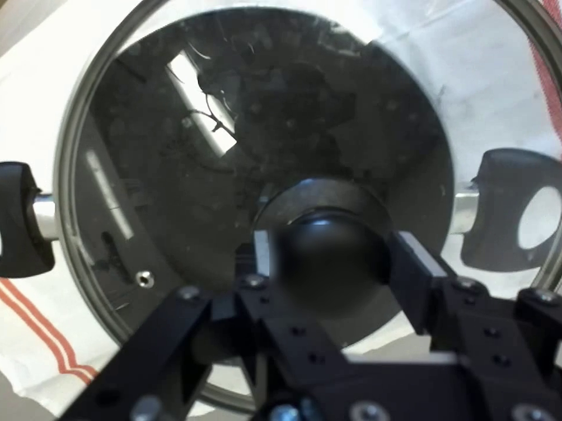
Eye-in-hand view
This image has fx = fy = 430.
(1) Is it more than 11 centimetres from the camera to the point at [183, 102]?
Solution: yes
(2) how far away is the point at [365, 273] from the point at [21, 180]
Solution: 22.5 centimetres
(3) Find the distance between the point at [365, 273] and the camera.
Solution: 16.5 centimetres
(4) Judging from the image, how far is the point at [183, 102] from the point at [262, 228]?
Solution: 7.2 centimetres
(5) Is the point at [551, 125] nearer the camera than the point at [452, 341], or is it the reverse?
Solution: the point at [452, 341]
